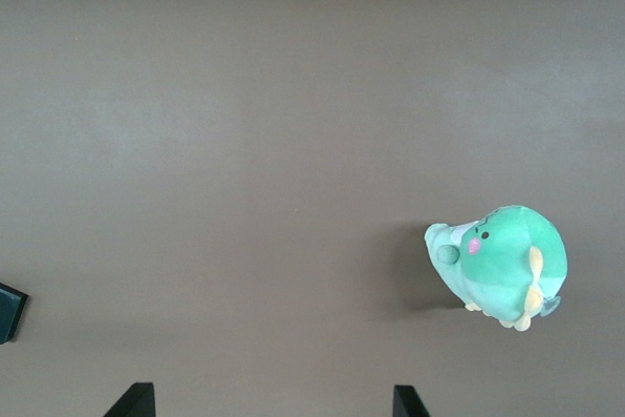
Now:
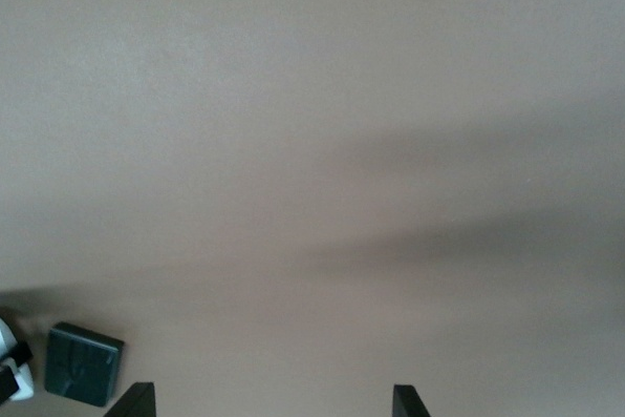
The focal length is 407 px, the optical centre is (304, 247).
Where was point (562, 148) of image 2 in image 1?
[315, 192]
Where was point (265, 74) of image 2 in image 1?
[142, 129]
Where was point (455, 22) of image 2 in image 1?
[250, 114]
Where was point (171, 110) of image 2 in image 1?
[82, 143]
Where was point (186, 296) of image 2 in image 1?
[76, 265]
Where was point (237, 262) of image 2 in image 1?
[113, 243]
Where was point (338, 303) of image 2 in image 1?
[178, 279]
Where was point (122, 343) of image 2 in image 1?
[26, 296]
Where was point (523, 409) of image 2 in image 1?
[304, 371]
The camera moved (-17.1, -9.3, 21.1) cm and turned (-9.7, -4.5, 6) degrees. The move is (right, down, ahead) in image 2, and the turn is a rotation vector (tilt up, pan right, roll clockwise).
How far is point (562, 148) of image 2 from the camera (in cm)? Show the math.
Match in image 1: (315, 192)
Lens distortion: small
With the camera's turn undone = (315, 192) rotated by (9.7, 4.5, -6) degrees = (338, 117)
Shift in x = 338 − 562 = -224 px
Pixels from centre = 338 − 304 = 34 px
Depth = (focal length × move right − pixels from centre × move ahead) ÷ shift = (407 × (-17.1) − 34 × 21.1) ÷ (-224) = (-6959.7 − 717.4) ÷ (-224) = -7677.1 ÷ (-224) = 34.3 cm
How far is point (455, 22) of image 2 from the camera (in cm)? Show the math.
Match in image 1: (250, 114)
Lens distortion: small
With the camera's turn undone = (250, 114) rotated by (9.7, 4.5, -6) degrees = (261, 40)
Shift in x = 261 − 455 = -194 px
Pixels from centre = 261 − 304 = -43 px
Depth = (focal length × move right − pixels from centre × move ahead) ÷ shift = (407 × (-17.1) − (-43) × 21.1) ÷ (-194) = (-6959.7 − (-907.3)) ÷ (-194) = -6052.4 ÷ (-194) = 31.2 cm
